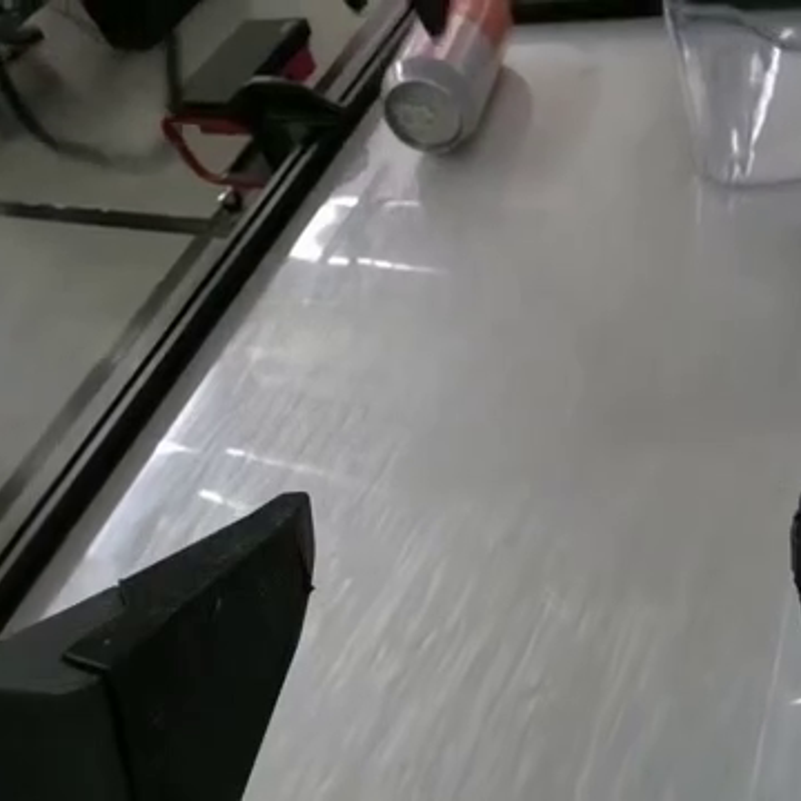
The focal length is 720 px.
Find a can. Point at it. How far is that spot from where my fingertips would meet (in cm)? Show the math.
Where the fingertips would meet: pixel (557, 532), depth: about 11.0 cm
Can: pixel (443, 74), depth: about 45.6 cm
Ahead = object depth - fingertip depth = 45.6 - 11.0 = 34.6 cm
Right of the fingertips: about -4.0 cm
Down from the fingertips: about -23.0 cm
Total distance = sqrt(ahead^2 + right^2 + down^2) = sqrt(34.6^2 + (-4.0)^2 + (-23.0)^2) = 41.7 cm
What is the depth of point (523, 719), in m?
0.272
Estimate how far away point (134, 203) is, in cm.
243.0
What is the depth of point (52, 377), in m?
2.006
